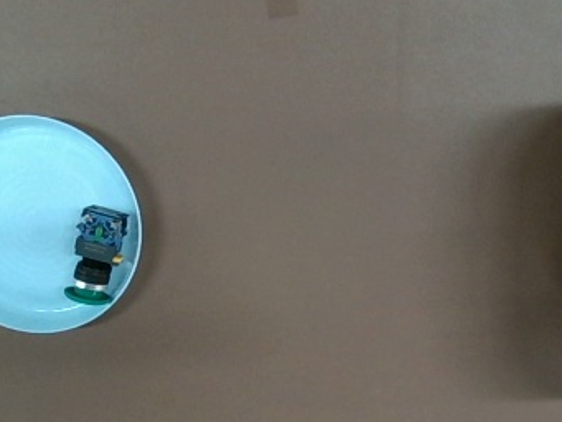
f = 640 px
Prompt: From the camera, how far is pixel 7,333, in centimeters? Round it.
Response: Approx. 56cm.

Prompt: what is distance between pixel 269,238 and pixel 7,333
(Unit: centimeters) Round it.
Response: Approx. 25cm.

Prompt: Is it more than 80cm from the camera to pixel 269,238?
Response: No.

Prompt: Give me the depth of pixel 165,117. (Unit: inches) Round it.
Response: Approx. 21in.

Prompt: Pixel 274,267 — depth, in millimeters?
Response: Approx. 546mm.

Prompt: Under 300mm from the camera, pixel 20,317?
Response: No.

